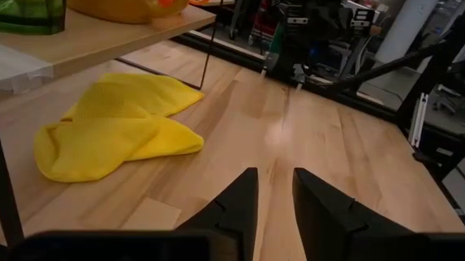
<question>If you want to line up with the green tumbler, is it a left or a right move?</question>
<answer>Left</answer>
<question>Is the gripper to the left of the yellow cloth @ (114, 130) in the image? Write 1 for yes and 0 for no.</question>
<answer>0</answer>
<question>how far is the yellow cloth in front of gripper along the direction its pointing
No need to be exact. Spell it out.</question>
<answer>One hundred eighty-six millimetres</answer>
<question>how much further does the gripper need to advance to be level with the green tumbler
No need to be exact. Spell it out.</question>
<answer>One hundred six millimetres</answer>
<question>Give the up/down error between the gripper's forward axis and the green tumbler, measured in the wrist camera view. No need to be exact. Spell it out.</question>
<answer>Seventy-eight millimetres up</answer>
